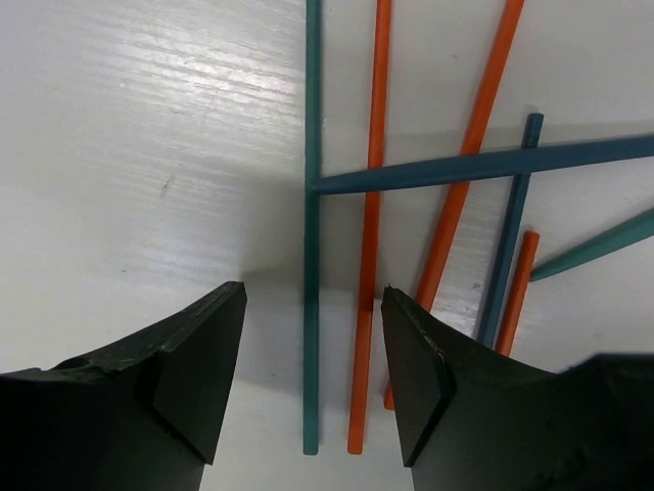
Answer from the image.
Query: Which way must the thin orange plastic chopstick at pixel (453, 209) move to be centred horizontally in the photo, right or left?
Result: left
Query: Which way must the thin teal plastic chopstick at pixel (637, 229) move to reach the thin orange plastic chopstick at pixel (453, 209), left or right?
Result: left
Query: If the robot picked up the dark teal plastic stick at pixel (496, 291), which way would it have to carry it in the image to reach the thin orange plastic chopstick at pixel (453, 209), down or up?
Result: up
